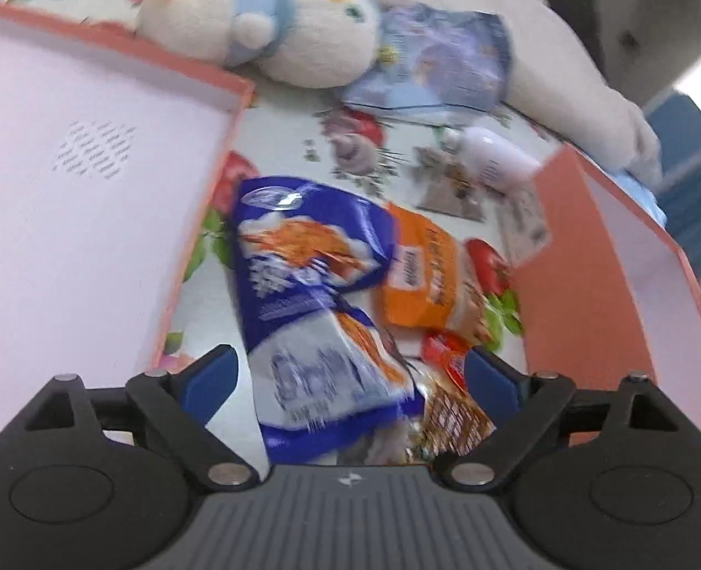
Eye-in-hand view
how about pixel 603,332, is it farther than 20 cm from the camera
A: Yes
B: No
A
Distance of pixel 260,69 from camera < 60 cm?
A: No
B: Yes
B
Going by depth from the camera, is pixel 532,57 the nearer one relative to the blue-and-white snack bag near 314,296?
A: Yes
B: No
B
